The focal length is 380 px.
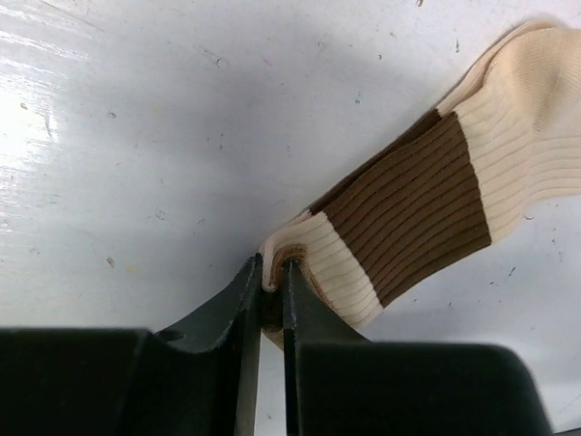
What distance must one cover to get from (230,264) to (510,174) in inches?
5.49

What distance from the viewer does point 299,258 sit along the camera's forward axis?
6.21 inches

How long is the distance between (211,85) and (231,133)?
0.055 feet

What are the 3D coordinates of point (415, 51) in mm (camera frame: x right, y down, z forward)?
(47, -62, 141)

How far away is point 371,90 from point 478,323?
178mm

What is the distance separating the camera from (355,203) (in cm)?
15.8

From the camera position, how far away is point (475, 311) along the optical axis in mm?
233

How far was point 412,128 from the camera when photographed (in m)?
0.15

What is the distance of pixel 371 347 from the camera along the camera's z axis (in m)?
0.03

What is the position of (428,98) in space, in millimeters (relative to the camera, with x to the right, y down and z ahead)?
(55, -48, 152)

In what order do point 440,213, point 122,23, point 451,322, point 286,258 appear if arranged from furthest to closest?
point 451,322 > point 440,213 > point 286,258 > point 122,23

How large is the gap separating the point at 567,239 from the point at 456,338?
0.09 metres

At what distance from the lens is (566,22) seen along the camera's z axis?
0.16 metres

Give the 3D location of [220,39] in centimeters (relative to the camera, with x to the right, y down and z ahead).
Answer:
(-2.1, -5.5, 11.5)

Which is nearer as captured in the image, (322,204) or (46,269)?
(46,269)

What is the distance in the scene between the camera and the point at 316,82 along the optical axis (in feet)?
0.43

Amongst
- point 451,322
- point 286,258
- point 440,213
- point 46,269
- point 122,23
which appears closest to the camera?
point 122,23

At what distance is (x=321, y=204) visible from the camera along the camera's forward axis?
15.4 centimetres

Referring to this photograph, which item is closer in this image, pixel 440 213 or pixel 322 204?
pixel 322 204

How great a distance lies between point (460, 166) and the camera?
0.17 meters

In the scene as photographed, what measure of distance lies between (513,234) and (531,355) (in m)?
0.14

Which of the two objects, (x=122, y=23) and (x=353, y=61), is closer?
(x=122, y=23)

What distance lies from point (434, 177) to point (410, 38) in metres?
0.06
